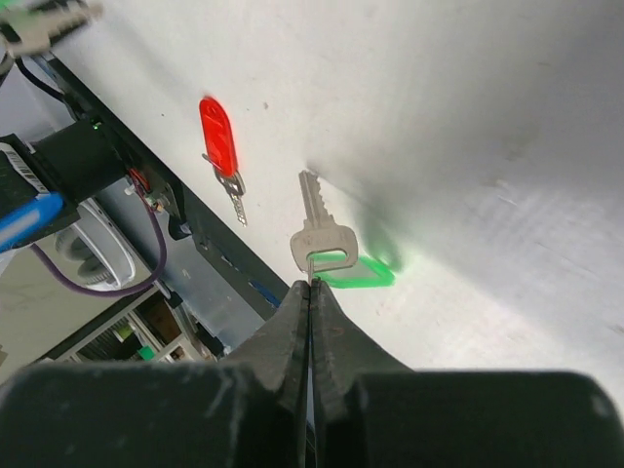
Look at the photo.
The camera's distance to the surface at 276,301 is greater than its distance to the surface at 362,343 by 25.3 centimetres.
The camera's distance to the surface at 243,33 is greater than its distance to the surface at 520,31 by 7.2 centimetres.
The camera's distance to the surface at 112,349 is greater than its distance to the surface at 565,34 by 245.2 centimetres.
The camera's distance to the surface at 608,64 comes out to 8.2 centimetres.
